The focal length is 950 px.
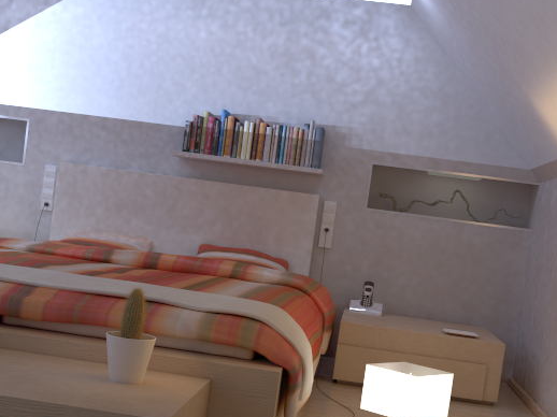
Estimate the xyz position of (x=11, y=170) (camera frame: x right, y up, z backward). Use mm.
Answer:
(-1710, 242, -6128)

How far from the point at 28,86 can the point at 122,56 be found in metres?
0.63

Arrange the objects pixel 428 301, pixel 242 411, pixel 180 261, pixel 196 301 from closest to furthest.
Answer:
pixel 242 411 < pixel 196 301 < pixel 180 261 < pixel 428 301

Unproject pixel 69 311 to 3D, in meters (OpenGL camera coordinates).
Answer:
(-0.67, -0.33, -3.05)

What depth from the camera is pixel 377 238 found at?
5.90 m

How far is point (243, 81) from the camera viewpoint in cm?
600

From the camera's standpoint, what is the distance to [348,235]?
5.91 meters

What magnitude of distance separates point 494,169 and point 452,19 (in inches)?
43.9

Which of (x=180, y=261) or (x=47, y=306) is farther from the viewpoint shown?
(x=180, y=261)

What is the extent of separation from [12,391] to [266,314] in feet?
3.43

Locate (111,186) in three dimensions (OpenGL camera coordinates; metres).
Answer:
(-1.04, 0.13, -5.96)

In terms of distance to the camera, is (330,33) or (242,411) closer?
(242,411)

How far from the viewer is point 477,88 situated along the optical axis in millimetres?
5670

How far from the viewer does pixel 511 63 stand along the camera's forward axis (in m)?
4.56

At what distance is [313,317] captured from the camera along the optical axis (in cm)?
417

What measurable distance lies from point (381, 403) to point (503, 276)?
260 cm

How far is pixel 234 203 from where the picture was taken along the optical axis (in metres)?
5.88

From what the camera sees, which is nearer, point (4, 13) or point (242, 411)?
point (242, 411)

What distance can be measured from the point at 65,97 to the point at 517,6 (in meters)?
3.21

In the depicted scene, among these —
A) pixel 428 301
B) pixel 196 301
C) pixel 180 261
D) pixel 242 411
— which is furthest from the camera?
pixel 428 301

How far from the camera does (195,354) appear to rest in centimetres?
304

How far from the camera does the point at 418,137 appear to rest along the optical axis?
588 centimetres

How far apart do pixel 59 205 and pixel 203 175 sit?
92 centimetres
